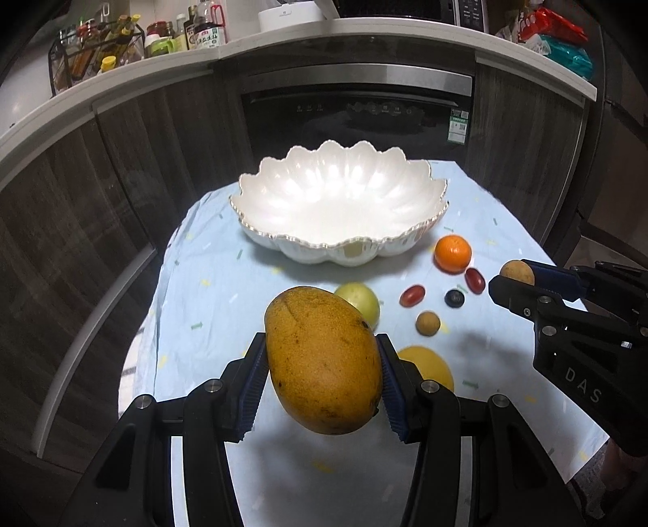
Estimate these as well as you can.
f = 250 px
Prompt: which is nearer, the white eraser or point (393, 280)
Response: not in frame

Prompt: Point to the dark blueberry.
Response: (454, 298)

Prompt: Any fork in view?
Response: no

